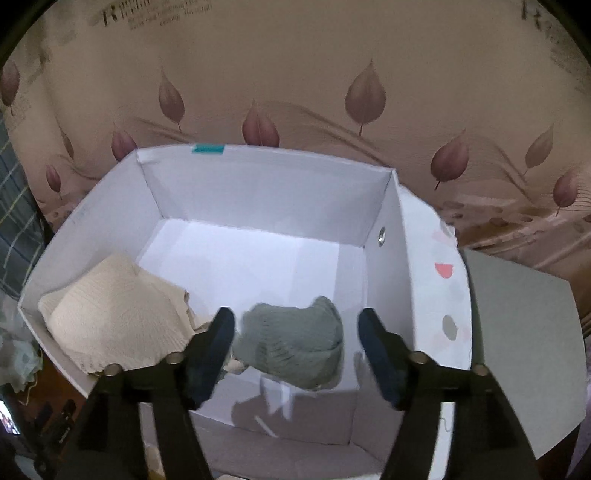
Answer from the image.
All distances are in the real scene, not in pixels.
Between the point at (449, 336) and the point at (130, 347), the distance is 304 millimetres.
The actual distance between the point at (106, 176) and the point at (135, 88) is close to 213 millimetres.
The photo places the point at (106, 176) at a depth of 184 millimetres.
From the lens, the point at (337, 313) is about 222 millimetres away.
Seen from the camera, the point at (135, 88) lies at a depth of 260 millimetres.
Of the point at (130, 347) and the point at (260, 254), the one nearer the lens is the point at (130, 347).
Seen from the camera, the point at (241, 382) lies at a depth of 176 millimetres.
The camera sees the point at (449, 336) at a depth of 199 millimetres.
